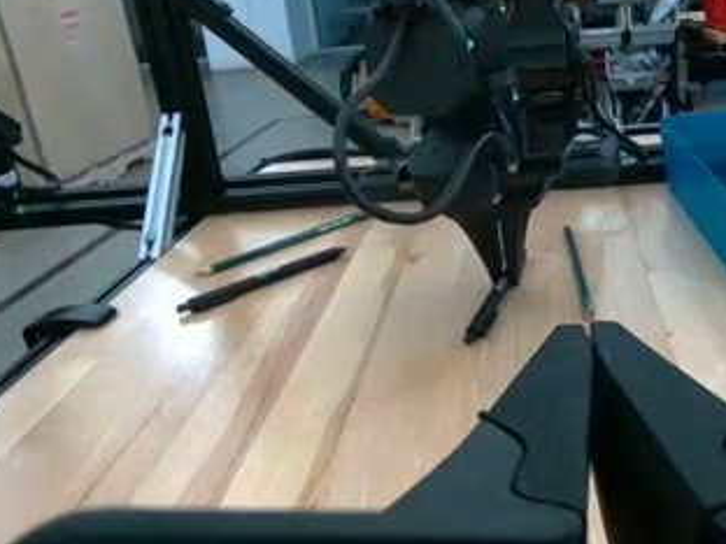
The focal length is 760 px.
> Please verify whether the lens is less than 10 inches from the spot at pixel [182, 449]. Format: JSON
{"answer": false}
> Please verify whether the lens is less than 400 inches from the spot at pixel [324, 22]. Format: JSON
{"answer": true}
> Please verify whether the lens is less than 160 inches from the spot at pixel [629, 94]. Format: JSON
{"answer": true}
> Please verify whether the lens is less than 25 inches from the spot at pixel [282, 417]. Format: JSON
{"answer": true}
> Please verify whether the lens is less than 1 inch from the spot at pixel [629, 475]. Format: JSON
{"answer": false}
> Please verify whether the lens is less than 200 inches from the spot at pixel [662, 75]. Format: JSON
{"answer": true}
